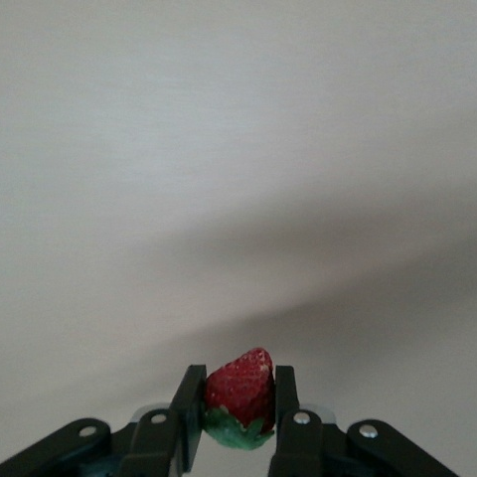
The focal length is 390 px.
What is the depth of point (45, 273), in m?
0.232
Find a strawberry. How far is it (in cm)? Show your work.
Pixel: (238, 397)
Edge pixels: (239, 358), (239, 447)
Size in the image = 447 − 358 = 89 px
Physical size ≈ 3.2 cm
Depth = focal length × physical size ÷ size in the image = 390 × 3.2 ÷ 89 = 14.0 cm
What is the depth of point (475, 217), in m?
0.234
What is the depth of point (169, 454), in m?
0.094
